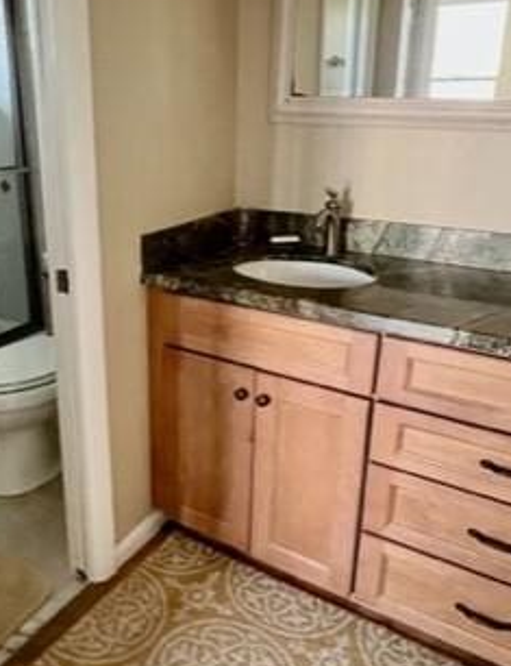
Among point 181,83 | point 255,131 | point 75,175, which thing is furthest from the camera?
point 255,131

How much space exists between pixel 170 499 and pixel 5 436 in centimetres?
65

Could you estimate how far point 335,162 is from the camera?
1.80m

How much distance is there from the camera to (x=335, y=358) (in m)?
1.45

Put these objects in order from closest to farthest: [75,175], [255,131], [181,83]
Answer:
1. [75,175]
2. [181,83]
3. [255,131]

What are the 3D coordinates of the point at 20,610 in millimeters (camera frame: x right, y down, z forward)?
(-659, 746, 1669)

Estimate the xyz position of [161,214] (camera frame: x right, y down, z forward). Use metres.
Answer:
(-0.28, -0.36, 1.62)

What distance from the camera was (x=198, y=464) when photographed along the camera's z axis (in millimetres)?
1787

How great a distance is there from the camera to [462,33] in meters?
1.53

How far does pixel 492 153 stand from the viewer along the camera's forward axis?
1.60 metres

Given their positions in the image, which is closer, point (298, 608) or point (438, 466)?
point (438, 466)

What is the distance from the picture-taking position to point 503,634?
1529mm

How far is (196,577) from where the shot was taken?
1.81 meters

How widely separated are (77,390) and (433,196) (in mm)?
1169

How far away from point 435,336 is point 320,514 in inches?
24.6

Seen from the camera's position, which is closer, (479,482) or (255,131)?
(479,482)

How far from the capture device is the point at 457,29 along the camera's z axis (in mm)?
1530

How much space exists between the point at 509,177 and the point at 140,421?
1.29 meters

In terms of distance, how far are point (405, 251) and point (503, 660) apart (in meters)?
1.06

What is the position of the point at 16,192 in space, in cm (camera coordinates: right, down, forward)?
(-115, -68, 256)

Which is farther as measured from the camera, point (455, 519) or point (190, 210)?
point (190, 210)

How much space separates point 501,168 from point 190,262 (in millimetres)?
935

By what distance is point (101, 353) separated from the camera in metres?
1.50
